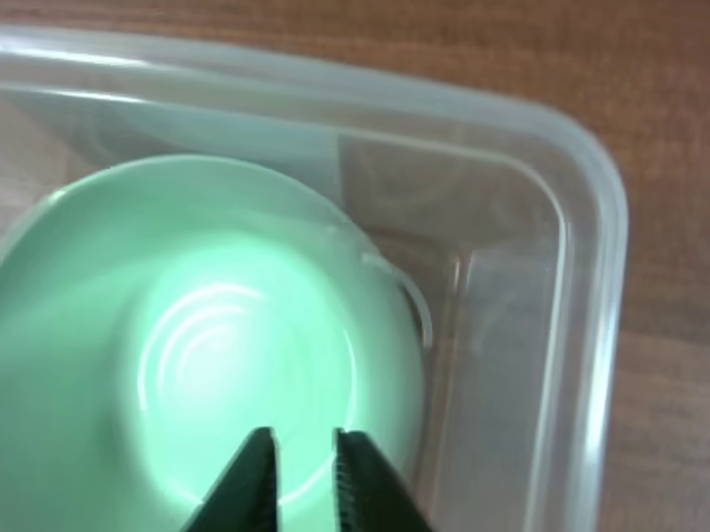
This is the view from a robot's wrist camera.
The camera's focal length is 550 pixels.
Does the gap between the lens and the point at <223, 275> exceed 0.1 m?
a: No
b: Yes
b
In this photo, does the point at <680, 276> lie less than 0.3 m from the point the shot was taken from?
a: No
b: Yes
b
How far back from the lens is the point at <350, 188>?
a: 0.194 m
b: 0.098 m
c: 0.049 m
a
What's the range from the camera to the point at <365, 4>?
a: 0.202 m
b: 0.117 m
a
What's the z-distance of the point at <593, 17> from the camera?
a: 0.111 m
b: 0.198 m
b
